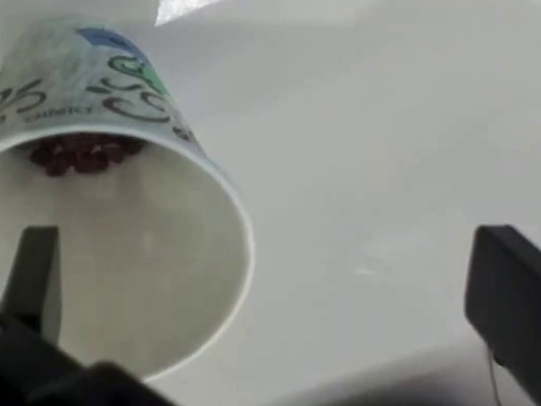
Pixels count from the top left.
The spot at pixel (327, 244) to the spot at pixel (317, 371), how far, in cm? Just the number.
7.9
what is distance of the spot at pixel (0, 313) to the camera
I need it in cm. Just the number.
11.4
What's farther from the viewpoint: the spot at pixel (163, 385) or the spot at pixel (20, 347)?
spot at pixel (163, 385)
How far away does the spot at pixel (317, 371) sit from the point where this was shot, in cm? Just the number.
39.8
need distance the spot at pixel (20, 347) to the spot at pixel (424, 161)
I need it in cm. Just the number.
25.5
